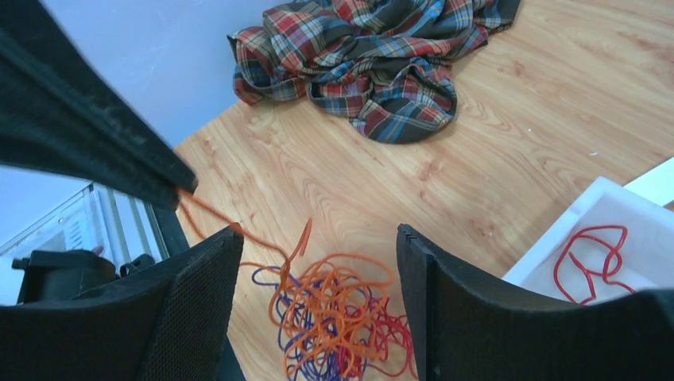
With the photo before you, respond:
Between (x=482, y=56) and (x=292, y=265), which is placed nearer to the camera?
(x=292, y=265)

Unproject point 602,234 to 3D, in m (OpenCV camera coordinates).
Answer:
(0.214, 0.037, 0.269)

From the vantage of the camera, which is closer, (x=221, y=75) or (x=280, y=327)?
(x=280, y=327)

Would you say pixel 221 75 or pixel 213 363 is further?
pixel 221 75

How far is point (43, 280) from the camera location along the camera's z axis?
0.273 meters

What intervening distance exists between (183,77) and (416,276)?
1.750 ft

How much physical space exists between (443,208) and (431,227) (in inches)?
0.97

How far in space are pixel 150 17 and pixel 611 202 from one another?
0.554 metres

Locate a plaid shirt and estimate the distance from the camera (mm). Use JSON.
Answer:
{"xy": [373, 55], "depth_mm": 413}

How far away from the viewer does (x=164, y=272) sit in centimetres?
9.1

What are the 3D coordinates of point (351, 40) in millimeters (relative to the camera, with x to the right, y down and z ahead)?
(23, -192, 441)

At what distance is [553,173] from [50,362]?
15.61 inches

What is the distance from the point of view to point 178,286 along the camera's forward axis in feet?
0.286

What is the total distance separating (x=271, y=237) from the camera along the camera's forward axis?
1.327 ft

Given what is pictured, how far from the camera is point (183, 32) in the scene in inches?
19.42

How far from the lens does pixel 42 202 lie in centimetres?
53.8

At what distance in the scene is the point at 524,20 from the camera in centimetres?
46.5

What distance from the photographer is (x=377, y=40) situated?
0.423 metres

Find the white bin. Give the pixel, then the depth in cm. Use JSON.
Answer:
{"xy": [549, 245], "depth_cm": 23.8}
